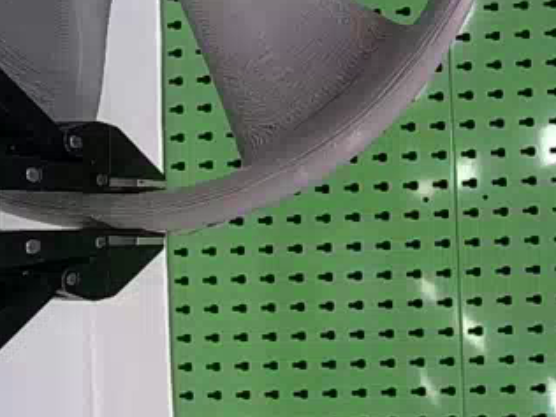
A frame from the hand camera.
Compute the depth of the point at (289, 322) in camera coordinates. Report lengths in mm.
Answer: 646
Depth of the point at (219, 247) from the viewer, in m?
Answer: 0.669
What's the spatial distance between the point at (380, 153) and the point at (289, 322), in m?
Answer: 0.328
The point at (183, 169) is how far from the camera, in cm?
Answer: 68.4
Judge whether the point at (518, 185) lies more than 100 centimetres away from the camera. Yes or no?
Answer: no
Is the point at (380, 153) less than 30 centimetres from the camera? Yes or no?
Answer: no
